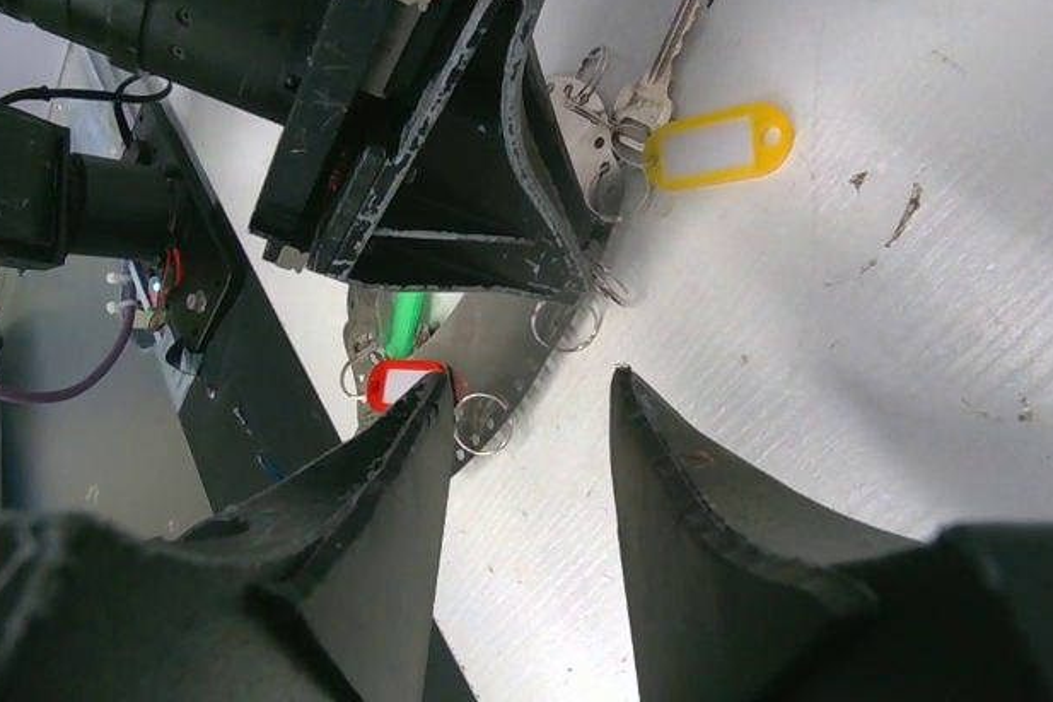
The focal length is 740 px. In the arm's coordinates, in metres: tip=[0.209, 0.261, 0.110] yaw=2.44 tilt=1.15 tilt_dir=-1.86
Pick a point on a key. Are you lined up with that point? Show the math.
Key: at (644, 113)
Going straight down, the gripper lands at: (742, 383)
Offset right in the image ≈ -0.029 m
Offset up in the image ≈ 0.089 m
Image right, in the arm's axes = (cos(yaw), sin(yaw)) = (cos(2.44), sin(2.44)) = (-0.764, 0.645)
Image up, in the arm's axes = (-sin(yaw), cos(yaw)) = (-0.645, -0.764)
Move = offset right × image right + offset up × image up = -0.029 × (-0.764, 0.645) + 0.089 × (-0.645, -0.764) = (-0.035, -0.087) m
Goal = tip + move = (0.209, 0.261) + (-0.035, -0.087) = (0.174, 0.174) m
Length of the move = √((-0.035)² + (-0.087)²) = 0.094 m
Lined up (within 0.02 m)? 0.094 ≥ 0.02, so no
